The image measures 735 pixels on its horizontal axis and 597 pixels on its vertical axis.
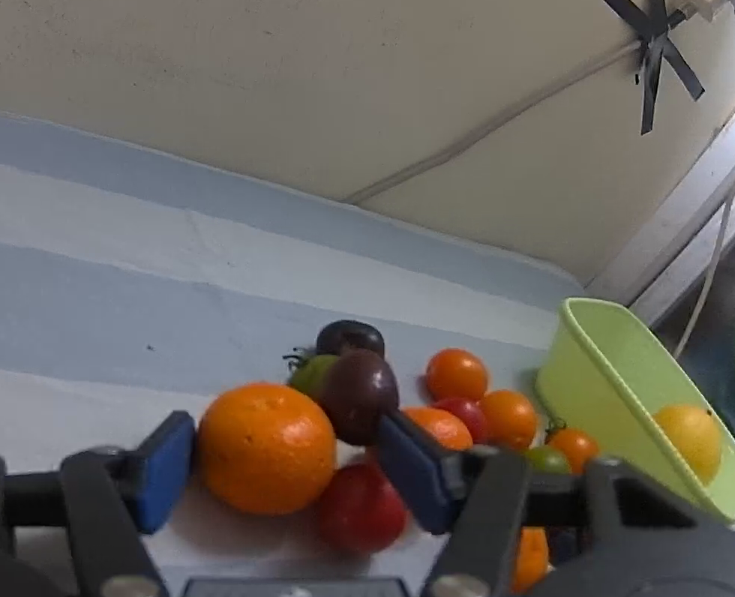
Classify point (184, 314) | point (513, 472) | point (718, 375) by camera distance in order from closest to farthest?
point (513, 472) < point (184, 314) < point (718, 375)

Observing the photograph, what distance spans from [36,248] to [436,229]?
373mm

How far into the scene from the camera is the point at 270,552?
0.508ft

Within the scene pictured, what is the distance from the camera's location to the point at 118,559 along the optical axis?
0.06 meters

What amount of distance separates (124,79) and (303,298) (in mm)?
171

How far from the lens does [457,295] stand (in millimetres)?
386

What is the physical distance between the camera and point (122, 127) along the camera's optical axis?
0.31 meters

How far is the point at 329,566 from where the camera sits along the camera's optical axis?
0.534 feet

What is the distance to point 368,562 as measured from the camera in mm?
172

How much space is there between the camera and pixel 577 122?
1.584 ft

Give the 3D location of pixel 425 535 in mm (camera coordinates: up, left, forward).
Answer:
(-89, -24, 197)

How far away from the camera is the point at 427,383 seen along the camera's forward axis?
27.3 cm

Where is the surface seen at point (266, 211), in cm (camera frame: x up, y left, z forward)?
(5.0, 5.8, 31.8)

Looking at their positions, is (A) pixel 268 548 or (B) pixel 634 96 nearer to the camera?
(A) pixel 268 548

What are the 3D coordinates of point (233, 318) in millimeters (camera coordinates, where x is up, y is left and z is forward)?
(-8, 55, 227)

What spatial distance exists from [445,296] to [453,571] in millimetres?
311

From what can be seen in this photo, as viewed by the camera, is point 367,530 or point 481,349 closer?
point 367,530

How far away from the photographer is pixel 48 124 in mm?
255

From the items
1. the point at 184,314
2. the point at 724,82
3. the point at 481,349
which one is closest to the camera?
the point at 184,314

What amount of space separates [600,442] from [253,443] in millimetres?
241

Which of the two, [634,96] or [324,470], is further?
[634,96]

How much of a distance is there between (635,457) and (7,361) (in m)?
0.31

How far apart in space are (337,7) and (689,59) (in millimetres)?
407
